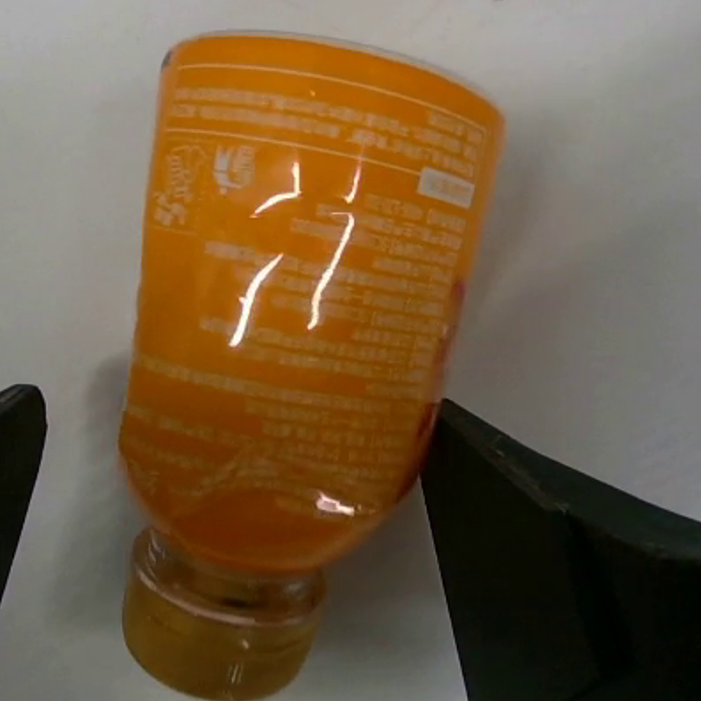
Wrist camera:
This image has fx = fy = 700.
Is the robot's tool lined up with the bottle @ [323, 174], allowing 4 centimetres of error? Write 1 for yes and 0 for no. 0
